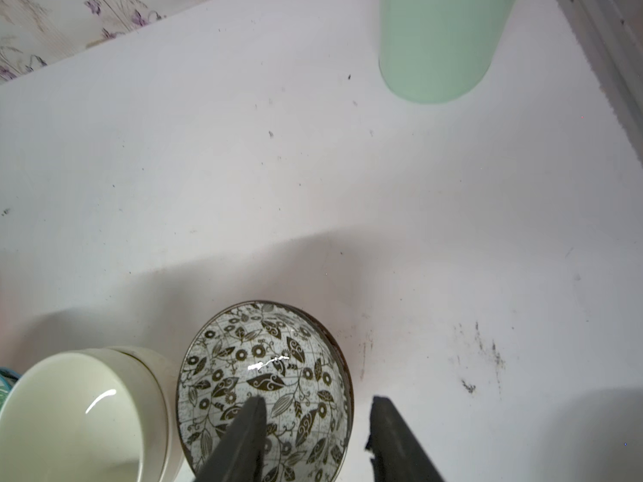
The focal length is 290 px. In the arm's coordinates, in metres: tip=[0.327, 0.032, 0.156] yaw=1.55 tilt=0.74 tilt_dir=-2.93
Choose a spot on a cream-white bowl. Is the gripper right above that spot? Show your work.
Cream-white bowl: pixel (81, 438)
Going straight down, the gripper lands at: (344, 374)
Offset right in the image ≈ -0.194 m
Offset up in the image ≈ -0.049 m
Image right, in the arm's axes = (cos(yaw), sin(yaw)) = (cos(1.55), sin(1.55)) = (0.021, 1.000)
Image up, in the arm's axes = (-sin(yaw), cos(yaw)) = (-1.000, 0.021)
Move = offset right · image right + offset up · image up = -0.194 · (0.021, 1.000) + (-0.049) · (-1.000, 0.021) = (0.045, -0.195) m
Target = tip + move = (0.327, 0.032) + (0.045, -0.195) = (0.372, -0.163) m
Distance to move = √(0.045² + (-0.195)²) = 0.200 m
Lined up (within 0.02 m)? 0.200 ≥ 0.02, so no
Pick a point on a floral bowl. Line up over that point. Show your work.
Floral bowl: pixel (262, 350)
Going straight down, the gripper lands at: (344, 374)
Offset right in the image ≈ -0.067 m
Offset up in the image ≈ 0.010 m
Image right, in the arm's axes = (cos(yaw), sin(yaw)) = (cos(1.55), sin(1.55)) = (0.021, 1.000)
Image up, in the arm's axes = (-sin(yaw), cos(yaw)) = (-1.000, 0.021)
Move = offset right · image right + offset up · image up = -0.067 · (0.021, 1.000) + 0.010 · (-1.000, 0.021) = (-0.011, -0.067) m
Target = tip + move = (0.327, 0.032) + (-0.011, -0.067) = (0.316, -0.035) m
Distance to move = √((-0.011)² + (-0.067)²) = 0.068 m
Lined up to begin with (within 0.02 m)? 0.068 ≥ 0.02, so no
